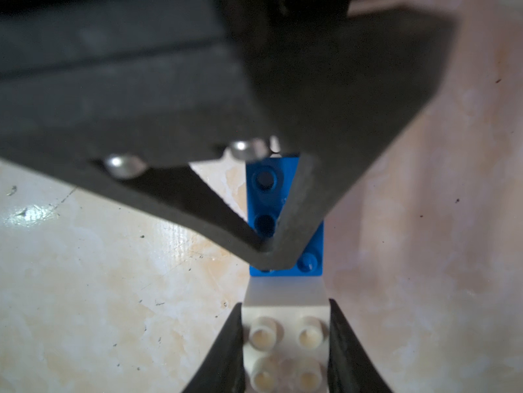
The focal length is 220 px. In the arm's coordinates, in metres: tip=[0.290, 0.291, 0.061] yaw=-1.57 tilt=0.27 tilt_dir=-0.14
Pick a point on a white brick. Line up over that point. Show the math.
White brick: at (284, 340)
Where the gripper would land: (288, 316)
Offset right in the image ≈ -0.002 m
Offset up in the image ≈ 0.004 m
Image right, in the arm's axes = (cos(yaw), sin(yaw)) = (cos(-1.57), sin(-1.57)) = (0.001, -1.000)
Image up, in the arm's axes = (-sin(yaw), cos(yaw)) = (1.000, 0.001)
Move = offset right × image right + offset up × image up = -0.002 × (0.001, -1.000) + 0.004 × (1.000, 0.001) = (0.004, 0.002) m
Target = tip + move = (0.290, 0.291) + (0.004, 0.002) = (0.294, 0.293) m
Length of the move = √(0.004² + 0.002²) = 0.004 m
Lined up already (within 0.02 m)? 0.004 < 0.02, so yes
